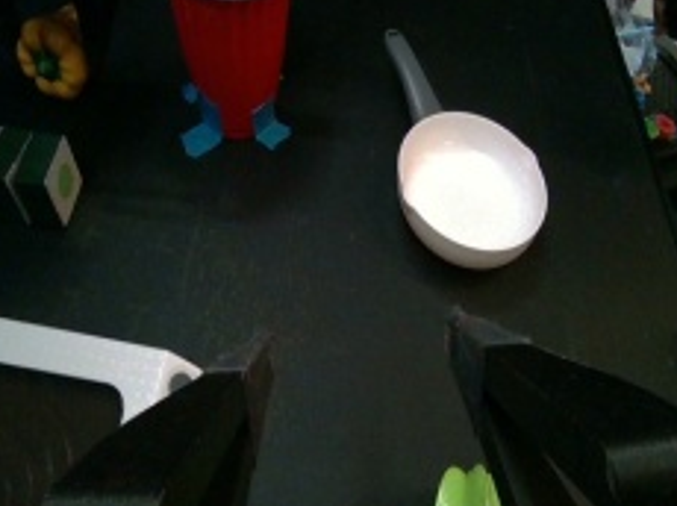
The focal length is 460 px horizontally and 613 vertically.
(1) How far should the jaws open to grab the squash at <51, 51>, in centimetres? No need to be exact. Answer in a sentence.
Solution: The estimated width of the squash at <51, 51> is 5 cm.
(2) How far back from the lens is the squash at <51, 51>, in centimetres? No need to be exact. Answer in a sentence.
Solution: The squash at <51, 51> has a depth from the camera of 36 cm.
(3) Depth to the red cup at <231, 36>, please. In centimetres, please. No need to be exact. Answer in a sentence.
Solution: The red cup at <231, 36> appears at a camera distance of 32 cm.
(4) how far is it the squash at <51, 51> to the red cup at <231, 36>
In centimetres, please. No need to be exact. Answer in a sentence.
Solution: distance from the squash at <51, 51> to the red cup at <231, 36> is roughly 16 cm
